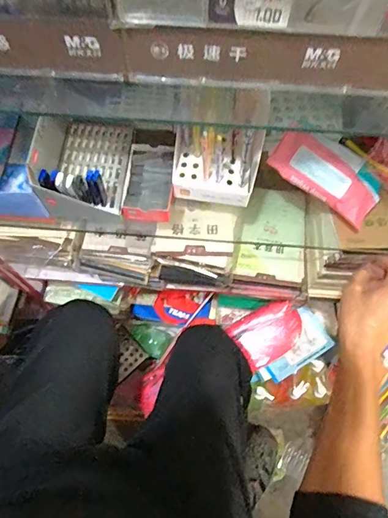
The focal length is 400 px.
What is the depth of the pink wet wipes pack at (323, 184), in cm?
61.6
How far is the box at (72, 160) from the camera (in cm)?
59.5
